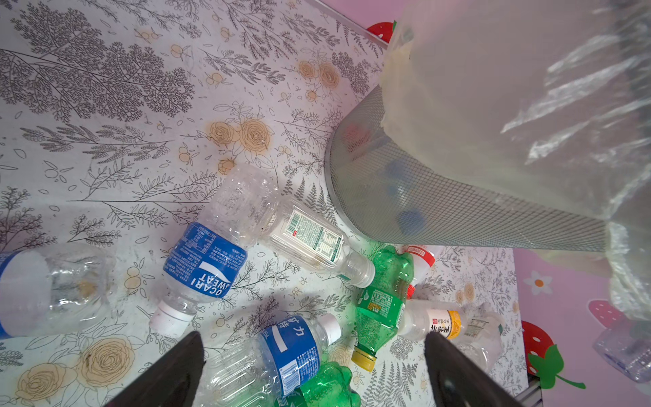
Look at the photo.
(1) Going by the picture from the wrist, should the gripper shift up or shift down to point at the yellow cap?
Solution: Looks like down.
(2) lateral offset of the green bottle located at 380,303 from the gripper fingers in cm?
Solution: Roughly 9.0 centimetres to the right for the green bottle located at 380,303.
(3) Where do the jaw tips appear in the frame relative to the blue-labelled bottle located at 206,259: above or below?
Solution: In the frame, the jaw tips are below the blue-labelled bottle located at 206,259.
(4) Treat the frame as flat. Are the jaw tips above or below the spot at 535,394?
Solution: In the frame, the jaw tips are above the spot at 535,394.
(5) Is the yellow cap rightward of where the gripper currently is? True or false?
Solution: true
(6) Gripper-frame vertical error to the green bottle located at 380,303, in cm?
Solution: For the arm to point straight at the green bottle located at 380,303, its up/down shift in the gripper's frame is 15.3 centimetres down.
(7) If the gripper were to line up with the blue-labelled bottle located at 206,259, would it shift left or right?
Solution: I'd say left.
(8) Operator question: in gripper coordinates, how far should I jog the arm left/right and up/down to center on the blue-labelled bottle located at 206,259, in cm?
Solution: To center the blue-labelled bottle located at 206,259 on the tool axis, the gripper moves 9.4 centimetres to the left and 3.5 centimetres down.
